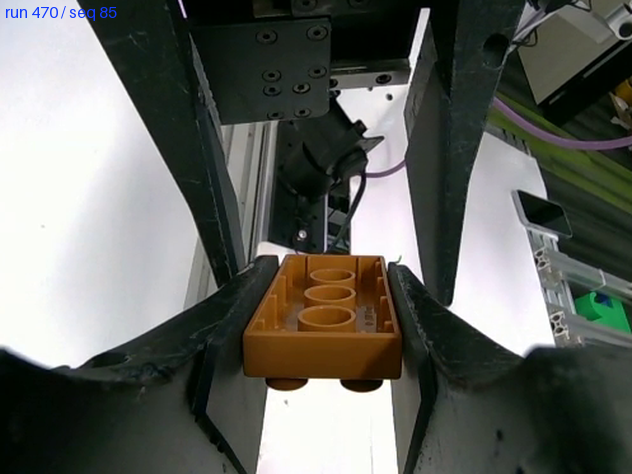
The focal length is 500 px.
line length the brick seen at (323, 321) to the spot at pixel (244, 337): 22 millimeters
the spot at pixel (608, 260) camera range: 2925 millimeters
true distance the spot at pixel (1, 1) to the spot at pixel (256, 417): 608 millimeters
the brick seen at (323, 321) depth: 116 millimeters
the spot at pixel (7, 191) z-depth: 456 millimeters
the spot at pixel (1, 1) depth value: 543 millimeters
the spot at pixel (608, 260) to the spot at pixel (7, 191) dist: 3220 millimeters
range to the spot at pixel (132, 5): 109 millimeters
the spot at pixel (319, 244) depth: 600 millimeters
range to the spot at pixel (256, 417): 119 millimeters
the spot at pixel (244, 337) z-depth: 100 millimeters
